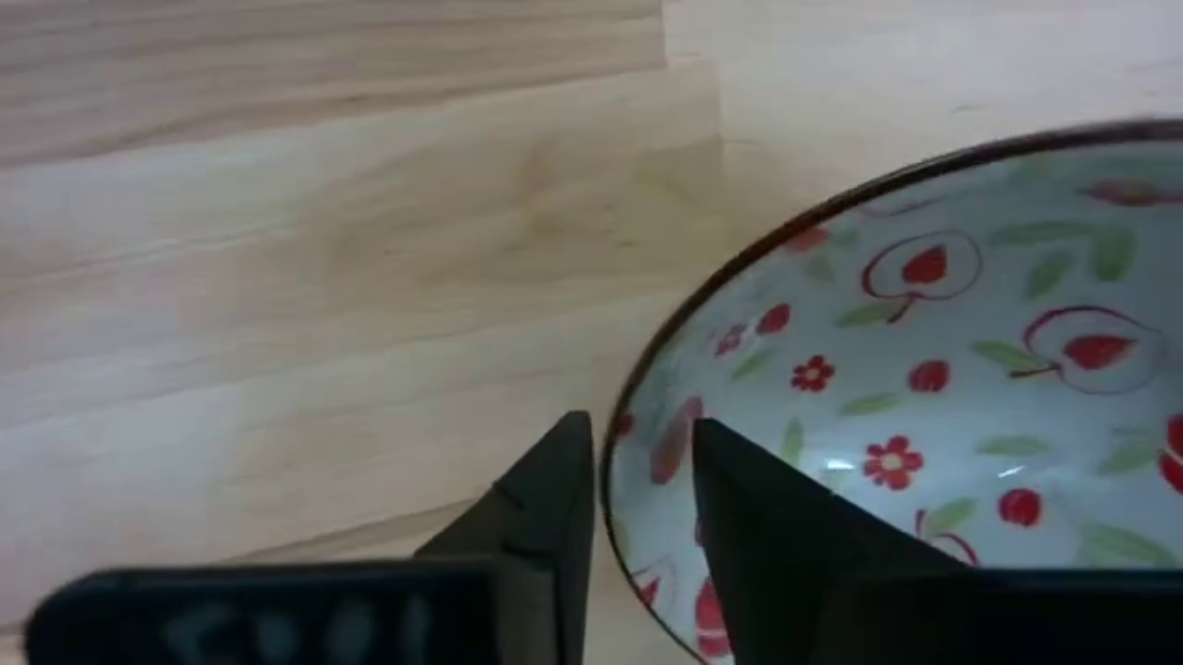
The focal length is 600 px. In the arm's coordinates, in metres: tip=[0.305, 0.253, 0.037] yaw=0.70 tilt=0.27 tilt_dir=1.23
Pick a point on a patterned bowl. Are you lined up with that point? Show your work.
Patterned bowl: pixel (930, 342)
Going straight down, the gripper lands at: (651, 442)
Gap right in the image ≈ 0.052 m
Gap up in the image ≈ 0.017 m
Image right, in the arm's axes = (cos(yaw), sin(yaw)) = (cos(0.70), sin(0.70)) = (0.765, 0.644)
Image up, in the arm's axes = (-sin(yaw), cos(yaw)) = (-0.644, 0.765)
Move = gap right * image right + gap up * image up = 0.052 * (0.765, 0.644) + 0.017 * (-0.644, 0.765) = (0.029, 0.046) m
New position = tip + move = (0.305, 0.253) + (0.029, 0.046) = (0.334, 0.299) m
Length of the move = sqrt(0.029^2 + 0.046^2) = 0.054 m
Lined up (within 0.02 m)? 0.054 >= 0.02, so no
